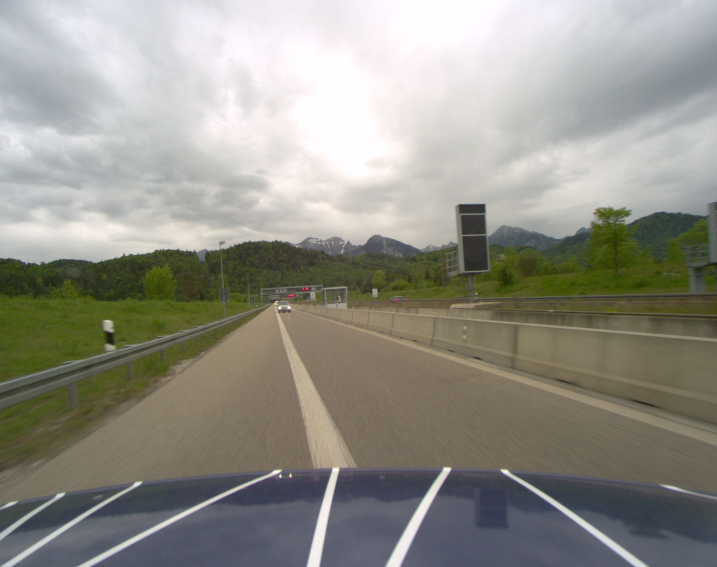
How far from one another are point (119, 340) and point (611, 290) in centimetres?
3582

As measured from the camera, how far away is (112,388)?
6.94m

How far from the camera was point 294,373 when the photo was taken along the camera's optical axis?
7.41m

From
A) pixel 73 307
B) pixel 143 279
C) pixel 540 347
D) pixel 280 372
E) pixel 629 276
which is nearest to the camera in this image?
pixel 540 347

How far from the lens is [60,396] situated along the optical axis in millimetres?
4326

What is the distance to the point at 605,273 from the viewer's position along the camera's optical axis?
116 feet

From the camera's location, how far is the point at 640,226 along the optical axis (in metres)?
31.6

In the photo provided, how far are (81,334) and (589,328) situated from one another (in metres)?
18.7

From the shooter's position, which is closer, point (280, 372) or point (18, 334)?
point (280, 372)

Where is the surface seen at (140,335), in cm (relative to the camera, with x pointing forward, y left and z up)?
(1593, 1116, -266)

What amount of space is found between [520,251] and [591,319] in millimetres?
43593

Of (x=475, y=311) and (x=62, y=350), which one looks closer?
(x=62, y=350)

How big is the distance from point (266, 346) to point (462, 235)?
9983 mm

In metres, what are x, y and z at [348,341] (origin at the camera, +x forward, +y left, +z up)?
(12.72, 0.45, -2.27)

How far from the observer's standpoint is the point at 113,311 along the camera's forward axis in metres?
20.7

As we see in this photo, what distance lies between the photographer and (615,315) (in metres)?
9.16

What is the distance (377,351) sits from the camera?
10.2m

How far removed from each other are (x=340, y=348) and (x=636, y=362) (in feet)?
25.5

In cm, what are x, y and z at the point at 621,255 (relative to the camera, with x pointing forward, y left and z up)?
(3713, -2763, 284)

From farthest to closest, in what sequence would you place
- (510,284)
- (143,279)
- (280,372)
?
(143,279)
(510,284)
(280,372)

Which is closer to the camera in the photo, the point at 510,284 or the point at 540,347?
the point at 540,347

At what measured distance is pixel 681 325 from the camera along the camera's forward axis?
7501mm

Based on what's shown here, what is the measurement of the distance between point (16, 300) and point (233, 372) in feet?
63.3
